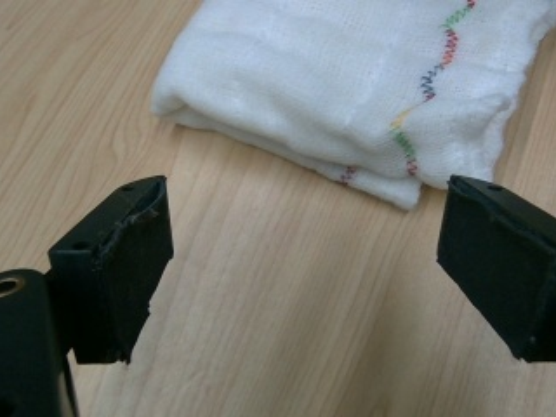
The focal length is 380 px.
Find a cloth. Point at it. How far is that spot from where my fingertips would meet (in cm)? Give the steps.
Where the fingertips would meet: pixel (313, 215), depth ≈ 11.2 cm
Cloth: pixel (367, 87), depth ≈ 14.6 cm
Ahead = object depth - fingertip depth = 14.6 - 11.2 = 3.4 cm
Right of the fingertips ≈ 2.4 cm
Down from the fingertips ≈ -4.9 cm
Total distance = sqrt(ahead^2 + right^2 + down^2) = sqrt(3.4^2 + 2.4^2 + (-4.9)^2) = 6.4 cm
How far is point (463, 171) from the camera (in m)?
0.13
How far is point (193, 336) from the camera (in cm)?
14.5
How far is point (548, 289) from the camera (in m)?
0.07
